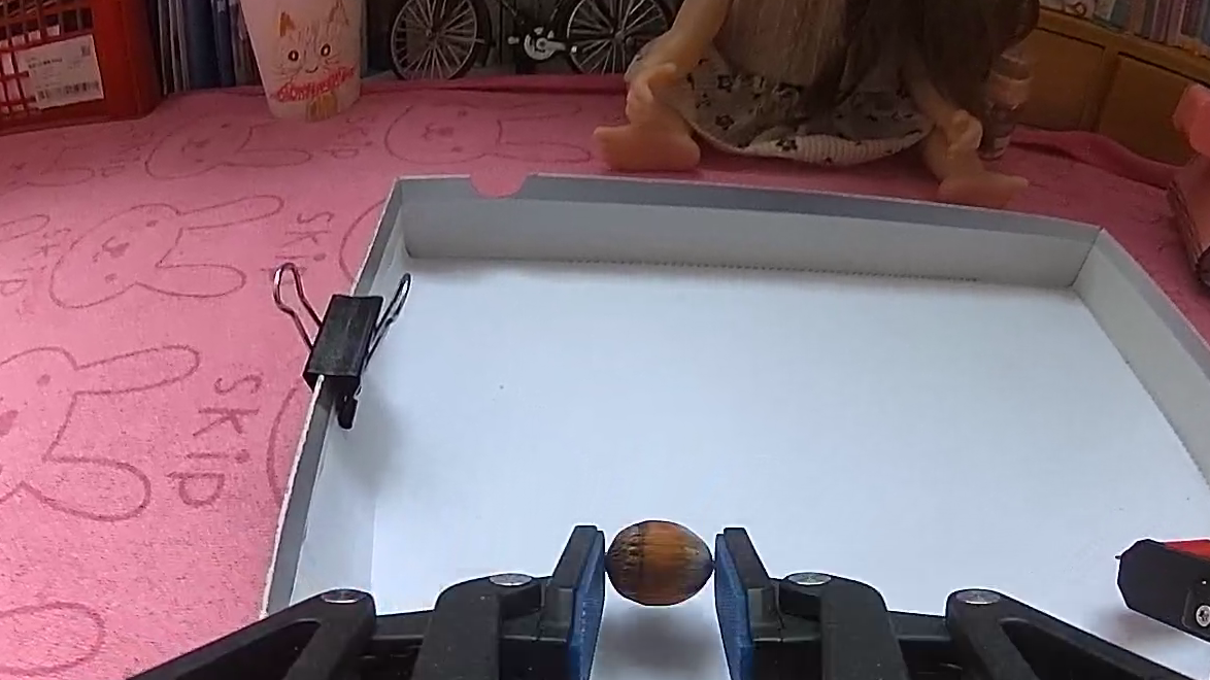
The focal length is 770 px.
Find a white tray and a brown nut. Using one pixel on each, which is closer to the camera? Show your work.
White tray: at (877, 227), depth ~ 29.5 cm
Brown nut: at (658, 562), depth ~ 15.5 cm
Comparison: 15.5 < 29.5
Closer: brown nut
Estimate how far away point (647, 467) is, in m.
0.216
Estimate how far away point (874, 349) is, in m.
0.269
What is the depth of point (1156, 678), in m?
0.067
